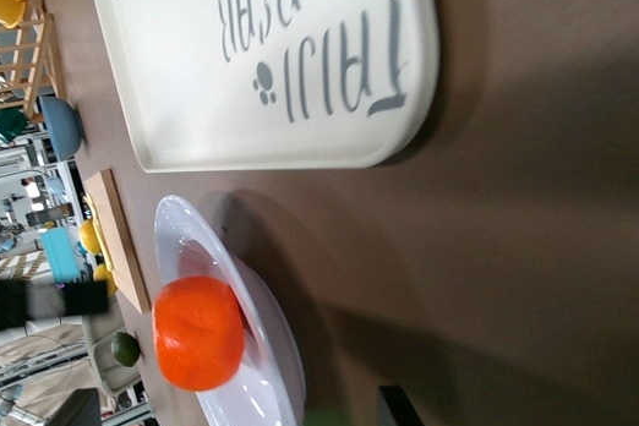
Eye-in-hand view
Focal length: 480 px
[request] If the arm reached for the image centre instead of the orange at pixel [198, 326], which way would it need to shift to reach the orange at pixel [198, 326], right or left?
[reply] Left.
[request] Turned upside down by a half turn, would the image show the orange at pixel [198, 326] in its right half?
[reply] Yes.
